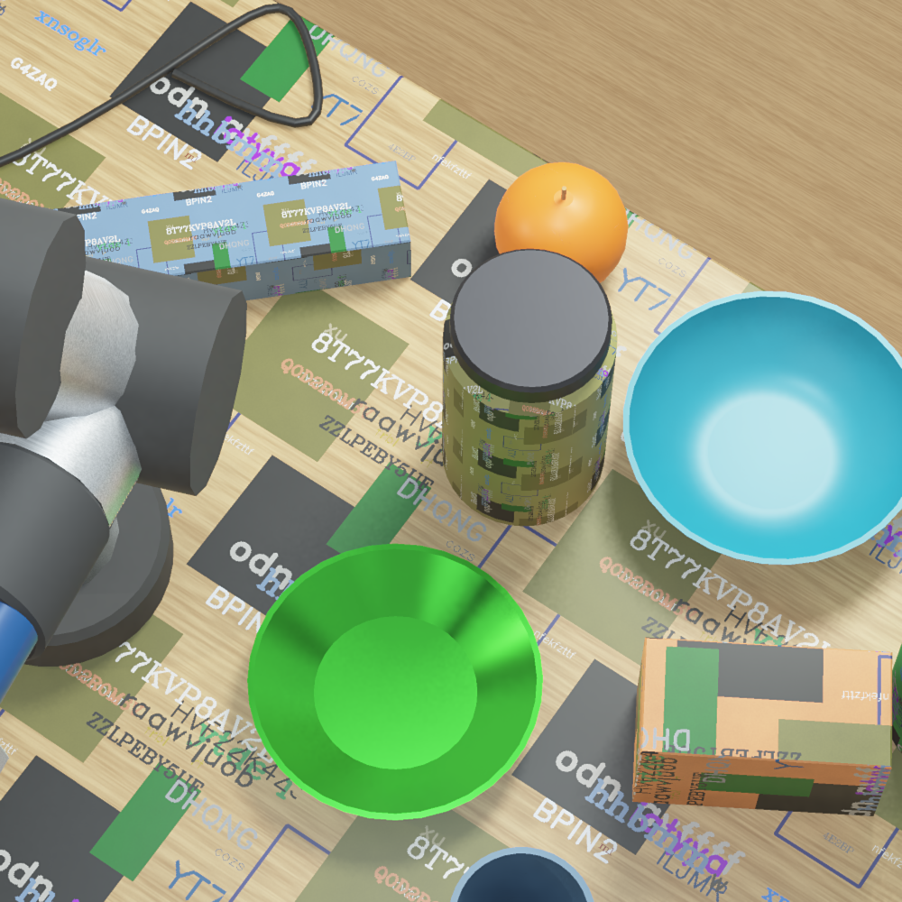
**Question:** Which is nearer to the camera, would you say: the plate at (395, 681) or the surface at (439, 87)? Tell me briefly.
**Answer:** I'd say the plate at (395, 681).

**Question:** Distance from camera to the bowl at (769, 427) minus distance to the surface at (188, 466): what is it? Tell me briefly.
**Answer:** By about 0.28 m.

**Question:** what's the gap in depth from the box at (762, 726) to the surface at (665, 216)
Tell me briefly.
**Answer:** 0.96 m behind.

**Question:** How much larger is the depth of the surface at (639, 203) than that of the surface at (571, 894)? Tell me briefly.
**Answer:** I'd say 1.01 m.

**Question:** Next, the distance between the surface at (439, 87) and the bowl at (769, 427). Tell me briefly.
**Answer:** Best guess: 0.93 m.

**Question:** Give me the depth of the surface at (239, 773). Tell me briefly.
**Answer:** The surface at (239, 773) sits about 1.58 m away.

**Question:** Less than 2 m between the lens and the surface at (803, 561)?
**Answer:** yes

